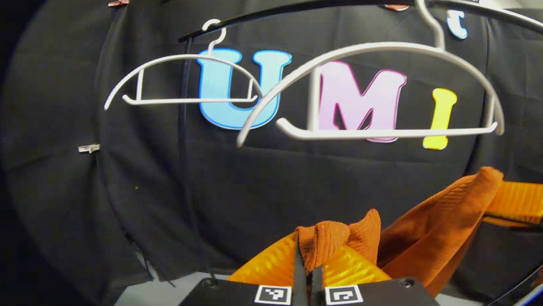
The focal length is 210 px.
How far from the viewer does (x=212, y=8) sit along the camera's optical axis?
584mm

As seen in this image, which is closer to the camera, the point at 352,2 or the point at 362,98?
the point at 352,2

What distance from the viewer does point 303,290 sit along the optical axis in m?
0.076

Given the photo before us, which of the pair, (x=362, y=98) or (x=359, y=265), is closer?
(x=359, y=265)

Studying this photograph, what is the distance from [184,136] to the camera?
0.507 meters

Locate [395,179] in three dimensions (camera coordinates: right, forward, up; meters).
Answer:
(0.486, 0.719, -0.129)

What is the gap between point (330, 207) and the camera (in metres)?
0.763

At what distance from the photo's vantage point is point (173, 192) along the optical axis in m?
0.809

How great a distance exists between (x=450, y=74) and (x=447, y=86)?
0.250 ft

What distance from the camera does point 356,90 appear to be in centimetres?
63.9

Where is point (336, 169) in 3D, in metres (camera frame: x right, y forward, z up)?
(0.226, 0.709, -0.071)

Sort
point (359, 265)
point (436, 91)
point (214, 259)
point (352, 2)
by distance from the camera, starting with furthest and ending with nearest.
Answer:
point (214, 259)
point (436, 91)
point (352, 2)
point (359, 265)

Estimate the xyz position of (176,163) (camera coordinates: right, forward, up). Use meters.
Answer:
(-0.378, 0.764, -0.052)

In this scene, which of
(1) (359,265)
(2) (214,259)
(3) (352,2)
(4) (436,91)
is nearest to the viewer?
(1) (359,265)

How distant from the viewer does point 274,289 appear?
7.2cm

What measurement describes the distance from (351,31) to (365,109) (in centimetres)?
34.8

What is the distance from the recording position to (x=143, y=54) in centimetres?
62.6

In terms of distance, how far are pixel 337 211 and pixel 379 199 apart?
0.183m

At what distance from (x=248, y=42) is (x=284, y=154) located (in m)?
0.466

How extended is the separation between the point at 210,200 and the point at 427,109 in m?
0.965

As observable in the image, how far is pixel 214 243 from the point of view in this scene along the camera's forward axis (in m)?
0.861

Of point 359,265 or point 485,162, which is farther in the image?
point 485,162

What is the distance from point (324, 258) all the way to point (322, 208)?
711 millimetres
